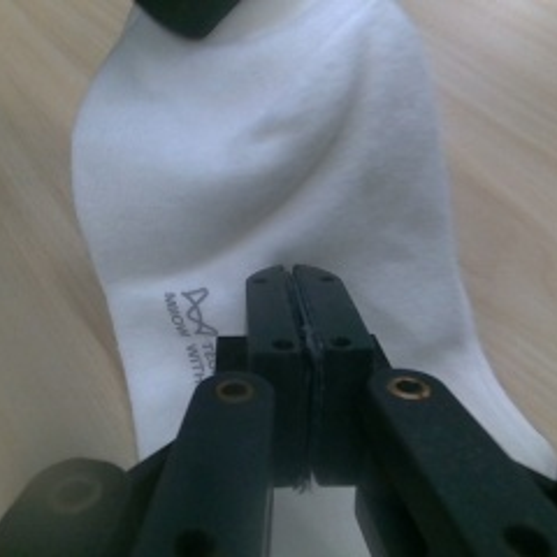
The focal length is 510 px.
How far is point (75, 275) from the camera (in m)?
0.147
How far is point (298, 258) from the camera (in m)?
0.107
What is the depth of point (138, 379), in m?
0.103
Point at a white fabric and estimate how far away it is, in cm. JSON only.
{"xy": [258, 161], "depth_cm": 12.1}
